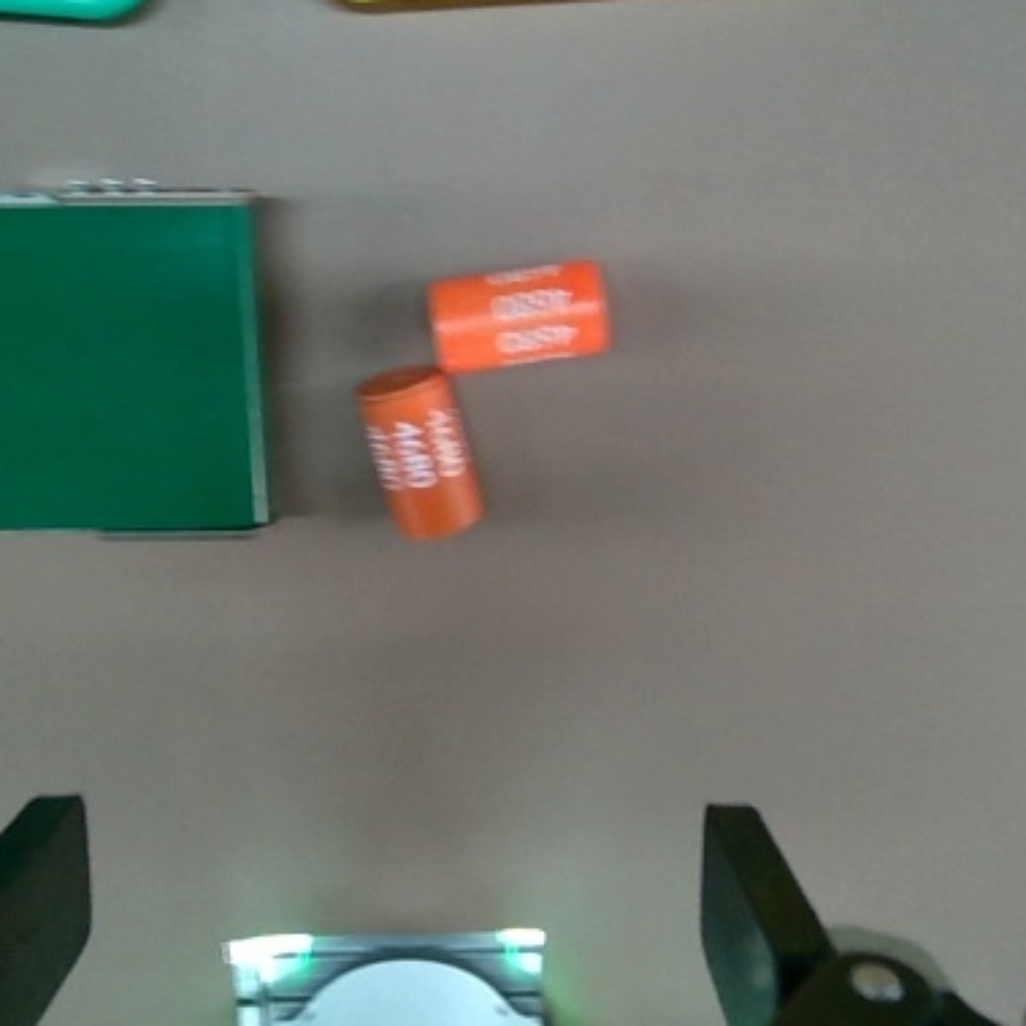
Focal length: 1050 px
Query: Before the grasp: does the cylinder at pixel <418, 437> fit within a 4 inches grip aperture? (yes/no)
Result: yes
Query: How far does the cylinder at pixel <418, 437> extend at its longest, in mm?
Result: ~89 millimeters
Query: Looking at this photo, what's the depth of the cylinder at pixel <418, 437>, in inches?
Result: ~20.2 inches
